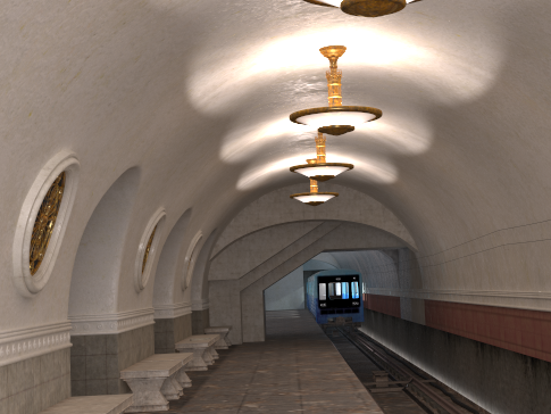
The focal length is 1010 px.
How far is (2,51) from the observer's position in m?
5.88

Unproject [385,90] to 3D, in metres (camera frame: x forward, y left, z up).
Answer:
(12.96, -1.43, 1.51)

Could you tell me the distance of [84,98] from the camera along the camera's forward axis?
25.8 ft

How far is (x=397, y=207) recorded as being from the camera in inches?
936

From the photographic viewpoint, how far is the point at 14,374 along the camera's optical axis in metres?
7.87

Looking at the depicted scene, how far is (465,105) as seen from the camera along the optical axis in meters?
12.0

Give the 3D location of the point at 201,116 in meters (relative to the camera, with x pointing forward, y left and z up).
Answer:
(11.97, 0.87, 1.07)

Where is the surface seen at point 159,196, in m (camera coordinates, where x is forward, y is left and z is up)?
(13.61, 1.55, 0.15)

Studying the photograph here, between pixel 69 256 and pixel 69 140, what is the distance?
1.83 m

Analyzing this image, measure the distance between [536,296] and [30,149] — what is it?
861cm

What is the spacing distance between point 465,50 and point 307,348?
1426 centimetres

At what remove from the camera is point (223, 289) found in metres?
26.7

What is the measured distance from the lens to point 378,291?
127 ft

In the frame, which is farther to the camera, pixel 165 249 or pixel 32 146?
pixel 165 249

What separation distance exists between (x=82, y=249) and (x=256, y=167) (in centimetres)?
725

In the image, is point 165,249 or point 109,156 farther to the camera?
point 165,249

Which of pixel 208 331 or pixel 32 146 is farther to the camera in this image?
pixel 208 331

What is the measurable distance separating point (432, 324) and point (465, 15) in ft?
53.8

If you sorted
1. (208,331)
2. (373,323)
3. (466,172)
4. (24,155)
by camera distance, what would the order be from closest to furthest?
(24,155)
(466,172)
(208,331)
(373,323)

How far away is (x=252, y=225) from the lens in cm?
2518

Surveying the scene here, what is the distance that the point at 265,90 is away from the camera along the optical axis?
490 inches

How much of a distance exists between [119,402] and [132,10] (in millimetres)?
3659

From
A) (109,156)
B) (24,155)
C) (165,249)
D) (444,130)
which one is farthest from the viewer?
(165,249)
